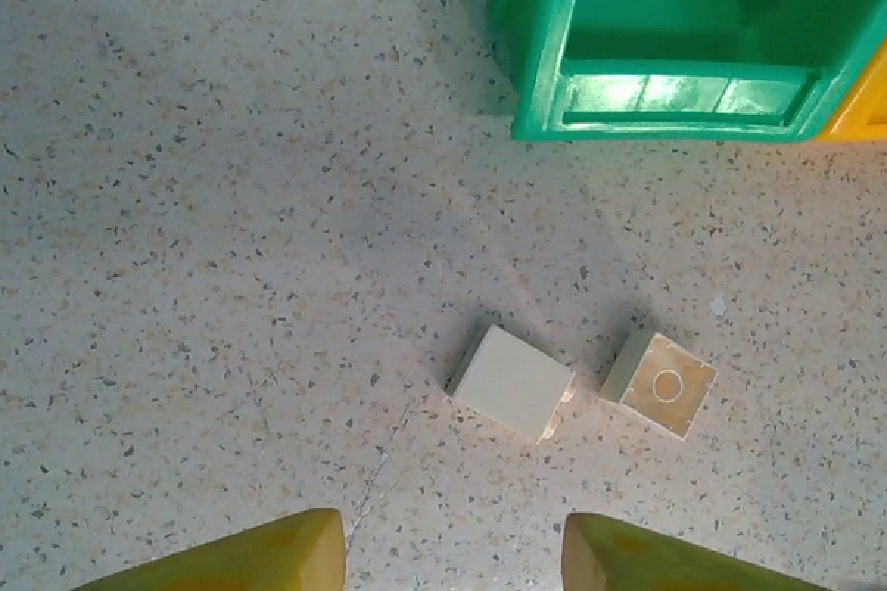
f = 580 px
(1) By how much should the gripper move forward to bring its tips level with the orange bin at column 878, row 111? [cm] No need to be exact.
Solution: About 16 centimetres.
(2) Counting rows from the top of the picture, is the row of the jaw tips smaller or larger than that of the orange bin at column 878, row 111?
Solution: The row number is larger for the jaw tips.
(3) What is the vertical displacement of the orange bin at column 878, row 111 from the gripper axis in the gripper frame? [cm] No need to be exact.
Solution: Jog 5 centimetres up.
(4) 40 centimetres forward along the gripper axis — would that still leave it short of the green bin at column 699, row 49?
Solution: No
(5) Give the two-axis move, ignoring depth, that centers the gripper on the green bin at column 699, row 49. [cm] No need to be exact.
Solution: 10 centimetres right and 7 centimetres up should do it.
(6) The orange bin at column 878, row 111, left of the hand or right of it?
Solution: I'd say right.
